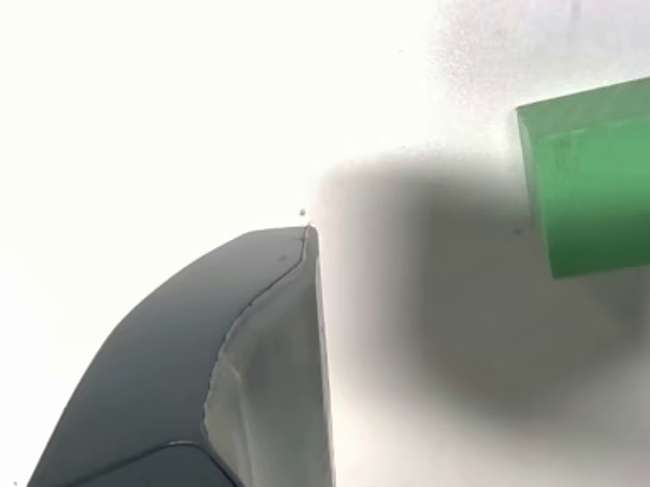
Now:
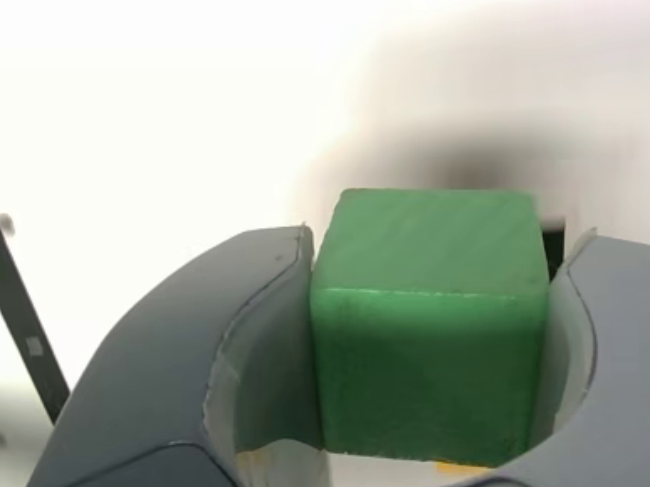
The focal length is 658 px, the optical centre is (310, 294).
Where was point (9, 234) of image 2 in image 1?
out of view
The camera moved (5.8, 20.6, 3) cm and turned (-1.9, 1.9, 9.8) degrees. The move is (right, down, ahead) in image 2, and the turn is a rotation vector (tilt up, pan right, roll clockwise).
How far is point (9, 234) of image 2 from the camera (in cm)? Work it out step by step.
In image 1: out of view, so can't triangulate
Estimated depth ≈ 32.3 cm
